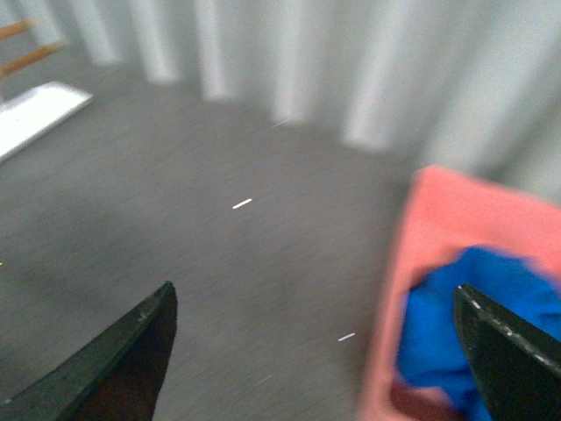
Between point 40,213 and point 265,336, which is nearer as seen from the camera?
point 265,336

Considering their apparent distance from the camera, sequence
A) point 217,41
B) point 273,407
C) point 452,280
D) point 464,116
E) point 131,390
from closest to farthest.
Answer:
point 131,390 → point 273,407 → point 452,280 → point 464,116 → point 217,41

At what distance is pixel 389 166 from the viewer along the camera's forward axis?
2.007 feet

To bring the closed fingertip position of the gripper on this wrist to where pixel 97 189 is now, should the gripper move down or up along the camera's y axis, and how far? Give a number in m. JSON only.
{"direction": "up", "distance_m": 0.060}

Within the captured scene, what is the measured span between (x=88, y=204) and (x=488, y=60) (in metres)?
0.60

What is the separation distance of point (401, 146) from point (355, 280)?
0.29 m

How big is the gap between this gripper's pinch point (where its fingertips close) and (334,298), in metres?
0.35

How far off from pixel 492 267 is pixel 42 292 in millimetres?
498

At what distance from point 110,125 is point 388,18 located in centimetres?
49.4

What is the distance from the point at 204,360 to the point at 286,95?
46.8 centimetres

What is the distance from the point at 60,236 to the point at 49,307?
4.25 inches

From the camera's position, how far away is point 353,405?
1.113 ft

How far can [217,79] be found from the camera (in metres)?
0.67

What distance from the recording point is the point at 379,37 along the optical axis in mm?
510

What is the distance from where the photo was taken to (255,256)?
1.528 ft

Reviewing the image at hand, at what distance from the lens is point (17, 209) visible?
479 mm

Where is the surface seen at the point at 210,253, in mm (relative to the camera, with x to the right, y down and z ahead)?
(-92, 50, 461)

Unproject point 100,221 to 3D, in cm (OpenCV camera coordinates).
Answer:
(-25.0, 0.9, 48.0)

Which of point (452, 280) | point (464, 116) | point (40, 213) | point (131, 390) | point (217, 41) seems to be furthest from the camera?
point (217, 41)

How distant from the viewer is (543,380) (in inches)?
2.72

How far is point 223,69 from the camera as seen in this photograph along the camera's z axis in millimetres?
655

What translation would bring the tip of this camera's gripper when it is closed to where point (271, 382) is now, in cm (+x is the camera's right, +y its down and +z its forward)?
(-1.8, 14.8, 25.3)

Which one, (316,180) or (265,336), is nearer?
(265,336)

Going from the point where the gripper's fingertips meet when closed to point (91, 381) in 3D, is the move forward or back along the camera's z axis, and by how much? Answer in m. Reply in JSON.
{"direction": "back", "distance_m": 0.037}

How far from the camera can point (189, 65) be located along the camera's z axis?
678 millimetres

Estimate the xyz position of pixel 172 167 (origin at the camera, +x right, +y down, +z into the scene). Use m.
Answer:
(-0.179, -0.079, 0.575)
